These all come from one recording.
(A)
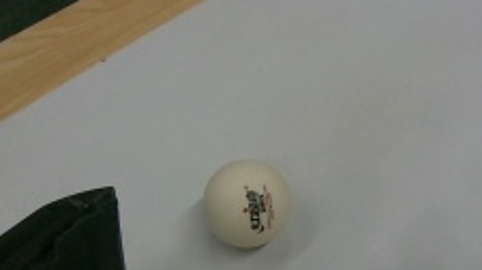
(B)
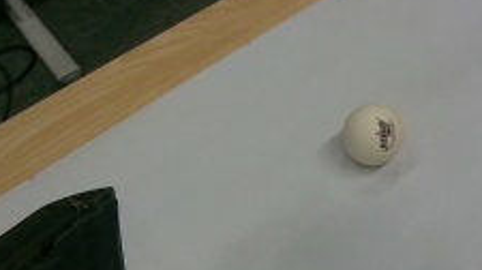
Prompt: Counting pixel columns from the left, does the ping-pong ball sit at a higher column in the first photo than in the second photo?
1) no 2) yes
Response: 1) no

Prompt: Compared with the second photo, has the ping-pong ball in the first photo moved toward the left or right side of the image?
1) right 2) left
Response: 2) left

